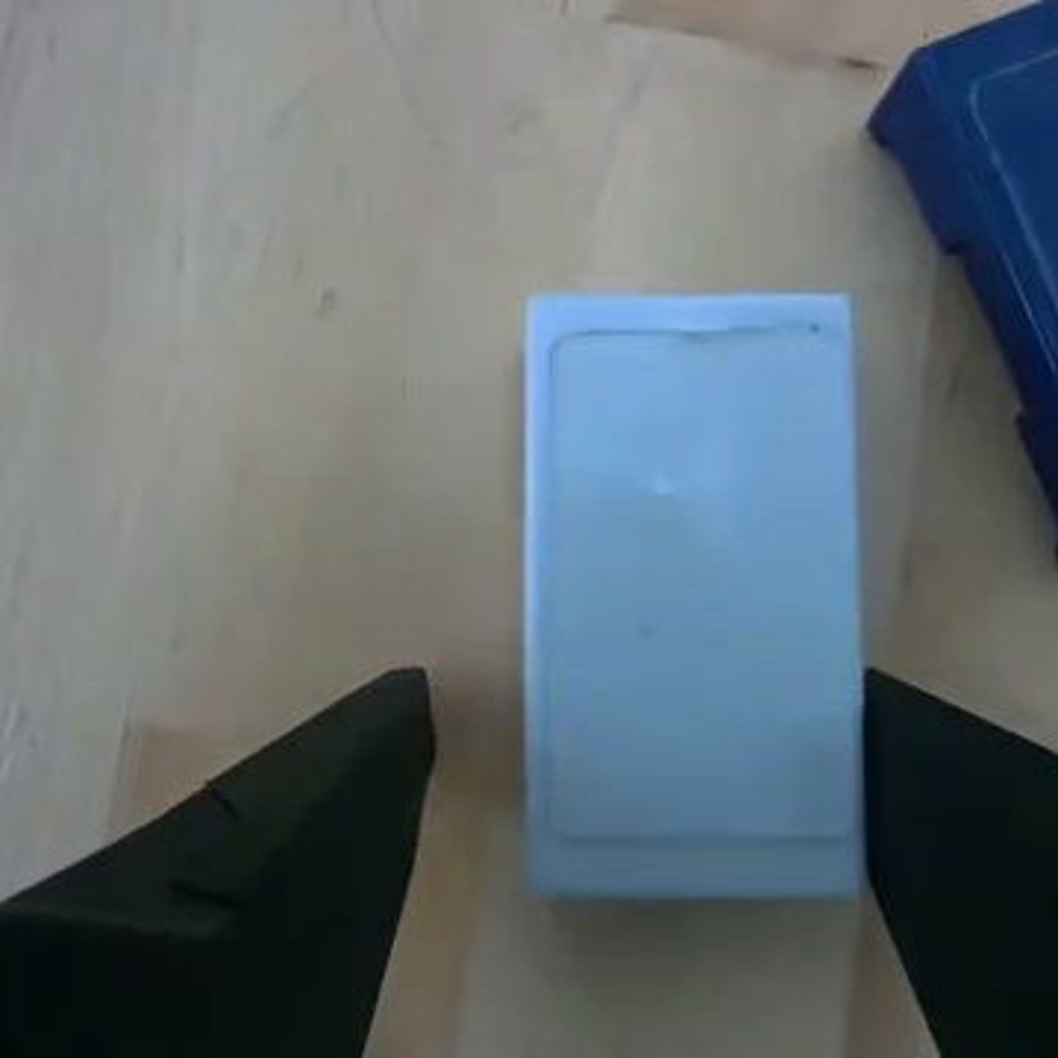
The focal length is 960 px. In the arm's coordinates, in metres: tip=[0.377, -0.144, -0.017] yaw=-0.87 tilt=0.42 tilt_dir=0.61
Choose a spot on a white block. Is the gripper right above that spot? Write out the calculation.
White block: pixel (695, 545)
Going straight down, the gripper lands at: (636, 704)
Offset right in the picture ≈ 0.004 m
Offset up in the picture ≈ 0.017 m
Picture right, in the arm's axes = (cos(yaw), sin(yaw)) = (cos(-0.87), sin(-0.87)) = (0.645, -0.764)
Picture up, in the arm's axes = (-sin(yaw), cos(yaw)) = (0.764, 0.645)
Move = offset right × picture right + offset up × picture up = 0.004 × (0.645, -0.764) + 0.017 × (0.764, 0.645) = (0.016, 0.008) m
Goal = tip + move = (0.377, -0.144) + (0.016, 0.008) = (0.393, -0.136) m
Distance to move = √(0.016² + 0.008²) = 0.018 m
Lined up (within 0.02 m)? 0.018 < 0.02, so yes
